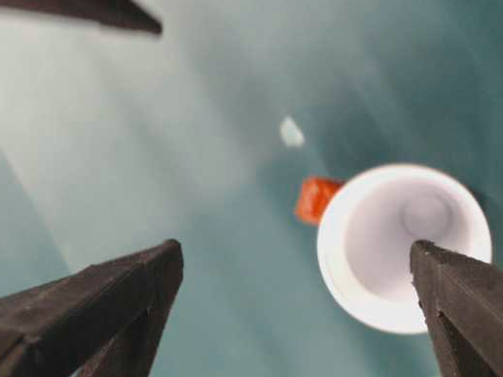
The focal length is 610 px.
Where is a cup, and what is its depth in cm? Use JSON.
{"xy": [396, 205], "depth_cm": 35.0}
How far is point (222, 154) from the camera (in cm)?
39.3
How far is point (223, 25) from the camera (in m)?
0.39
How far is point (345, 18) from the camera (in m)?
0.37
